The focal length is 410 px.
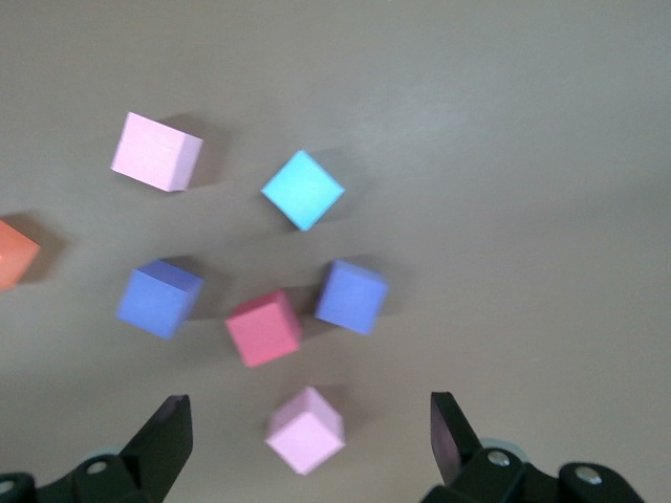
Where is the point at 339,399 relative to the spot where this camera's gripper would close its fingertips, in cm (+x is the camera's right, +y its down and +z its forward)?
(1.2, 13.0, 36.0)

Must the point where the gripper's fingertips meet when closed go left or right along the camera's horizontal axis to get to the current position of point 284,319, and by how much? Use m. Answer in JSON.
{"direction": "left", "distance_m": 0.048}

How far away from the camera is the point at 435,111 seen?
0.46m

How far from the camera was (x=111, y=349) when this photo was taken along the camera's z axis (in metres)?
0.51

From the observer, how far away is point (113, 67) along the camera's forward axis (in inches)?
17.62

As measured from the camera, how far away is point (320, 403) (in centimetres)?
50.1

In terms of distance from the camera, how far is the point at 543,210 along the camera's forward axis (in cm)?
48.5

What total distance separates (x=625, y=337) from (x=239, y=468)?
533mm

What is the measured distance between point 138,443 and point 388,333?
0.41 meters

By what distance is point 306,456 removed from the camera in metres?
0.47

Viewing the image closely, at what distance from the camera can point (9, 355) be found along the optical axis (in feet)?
1.65

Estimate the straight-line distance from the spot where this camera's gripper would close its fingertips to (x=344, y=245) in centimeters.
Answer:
33.2

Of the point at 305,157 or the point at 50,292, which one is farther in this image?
the point at 50,292

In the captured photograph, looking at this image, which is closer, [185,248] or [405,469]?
[185,248]

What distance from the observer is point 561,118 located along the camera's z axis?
0.47 metres

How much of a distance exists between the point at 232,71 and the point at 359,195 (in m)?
0.20

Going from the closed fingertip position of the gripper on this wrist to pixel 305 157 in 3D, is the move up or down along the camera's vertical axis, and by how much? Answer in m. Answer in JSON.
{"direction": "up", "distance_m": 0.157}

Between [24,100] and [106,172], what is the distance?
11.5 centimetres

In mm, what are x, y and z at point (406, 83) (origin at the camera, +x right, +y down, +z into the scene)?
(77, -192, 456)

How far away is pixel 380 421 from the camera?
530mm

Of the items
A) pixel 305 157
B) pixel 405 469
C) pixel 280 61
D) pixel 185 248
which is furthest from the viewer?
pixel 405 469

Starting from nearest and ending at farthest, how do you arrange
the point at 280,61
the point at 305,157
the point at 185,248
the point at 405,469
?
the point at 305,157 < the point at 280,61 < the point at 185,248 < the point at 405,469

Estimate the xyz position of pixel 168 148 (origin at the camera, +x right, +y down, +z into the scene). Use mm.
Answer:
(-171, -106, 408)

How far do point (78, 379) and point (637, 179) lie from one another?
73.3 cm

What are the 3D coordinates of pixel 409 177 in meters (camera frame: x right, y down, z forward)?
(0.084, -0.088, 0.475)

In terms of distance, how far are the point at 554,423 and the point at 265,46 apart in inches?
23.34

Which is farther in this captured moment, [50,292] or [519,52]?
[50,292]
